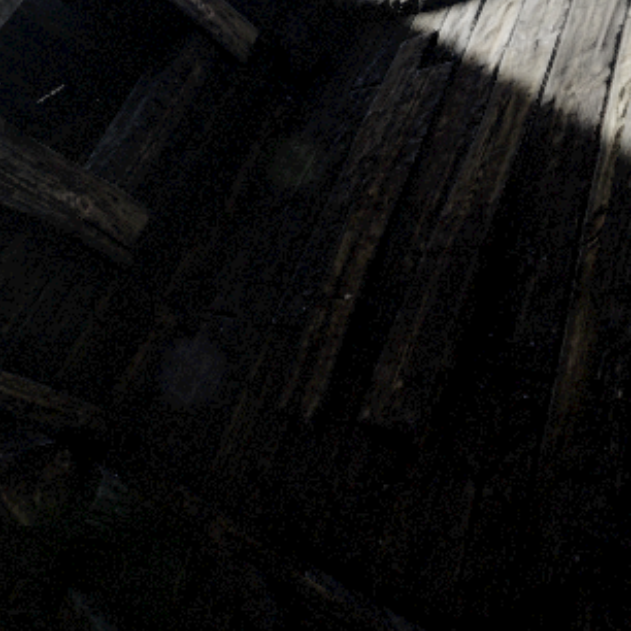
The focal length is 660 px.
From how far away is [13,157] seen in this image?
2.57 metres

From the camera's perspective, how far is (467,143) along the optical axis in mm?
2441

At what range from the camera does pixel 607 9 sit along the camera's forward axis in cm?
232

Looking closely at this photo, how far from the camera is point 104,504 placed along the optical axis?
2.49 metres

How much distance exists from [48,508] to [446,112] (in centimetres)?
218

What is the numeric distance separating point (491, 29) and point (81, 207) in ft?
6.28

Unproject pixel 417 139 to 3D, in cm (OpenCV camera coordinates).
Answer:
(40, -71, 263)

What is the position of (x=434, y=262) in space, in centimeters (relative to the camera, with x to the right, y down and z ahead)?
(36, -17, 213)

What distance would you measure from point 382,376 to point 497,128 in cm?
101

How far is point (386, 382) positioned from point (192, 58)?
2114mm

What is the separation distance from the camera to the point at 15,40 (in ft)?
16.6

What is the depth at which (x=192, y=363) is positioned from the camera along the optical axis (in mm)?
2836

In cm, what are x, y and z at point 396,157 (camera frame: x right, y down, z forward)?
(32, -64, 264)

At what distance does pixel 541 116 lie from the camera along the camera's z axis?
2.24 m

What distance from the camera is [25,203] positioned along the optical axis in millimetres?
2612

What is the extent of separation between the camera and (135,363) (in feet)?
9.78
